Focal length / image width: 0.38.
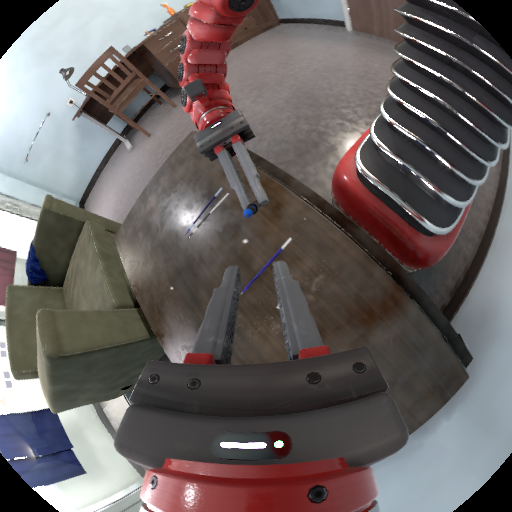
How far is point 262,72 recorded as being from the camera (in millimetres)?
1025

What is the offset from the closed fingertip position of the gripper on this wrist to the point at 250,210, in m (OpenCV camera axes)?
(-0.006, -0.059, 0.020)

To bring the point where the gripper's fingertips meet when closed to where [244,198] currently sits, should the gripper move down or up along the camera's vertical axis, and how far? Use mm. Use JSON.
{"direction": "up", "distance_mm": 88}

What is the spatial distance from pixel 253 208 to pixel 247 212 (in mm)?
22

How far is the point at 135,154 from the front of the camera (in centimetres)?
142.1

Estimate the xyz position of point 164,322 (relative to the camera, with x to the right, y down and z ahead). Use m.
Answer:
(-0.206, 0.150, 0.388)

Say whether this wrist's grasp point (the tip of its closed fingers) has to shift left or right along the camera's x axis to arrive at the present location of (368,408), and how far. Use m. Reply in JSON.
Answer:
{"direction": "right", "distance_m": 0.029}

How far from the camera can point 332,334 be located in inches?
10.40

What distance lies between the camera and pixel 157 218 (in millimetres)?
451

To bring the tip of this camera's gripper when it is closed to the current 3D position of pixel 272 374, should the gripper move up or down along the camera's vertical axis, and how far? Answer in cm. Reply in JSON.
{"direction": "down", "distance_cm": 2.2}

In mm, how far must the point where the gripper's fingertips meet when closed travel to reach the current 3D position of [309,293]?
153

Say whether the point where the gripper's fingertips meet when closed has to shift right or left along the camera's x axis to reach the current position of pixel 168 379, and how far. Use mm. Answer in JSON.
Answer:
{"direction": "left", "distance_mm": 30}

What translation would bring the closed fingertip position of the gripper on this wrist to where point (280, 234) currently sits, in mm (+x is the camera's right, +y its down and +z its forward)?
(40, -50, 155)

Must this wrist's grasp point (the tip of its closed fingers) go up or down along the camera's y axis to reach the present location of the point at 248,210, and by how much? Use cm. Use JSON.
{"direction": "up", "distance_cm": 5.8}

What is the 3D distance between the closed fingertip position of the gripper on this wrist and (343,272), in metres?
0.17

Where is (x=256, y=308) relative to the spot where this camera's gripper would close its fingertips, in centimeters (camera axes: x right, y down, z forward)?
(0.0, 7.3, 14.9)

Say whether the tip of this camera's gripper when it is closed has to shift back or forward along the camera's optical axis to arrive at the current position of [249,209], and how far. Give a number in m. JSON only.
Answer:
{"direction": "forward", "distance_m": 0.020}

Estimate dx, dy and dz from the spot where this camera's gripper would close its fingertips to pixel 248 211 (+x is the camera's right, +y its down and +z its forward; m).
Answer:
(-0.008, -0.057, 0.017)
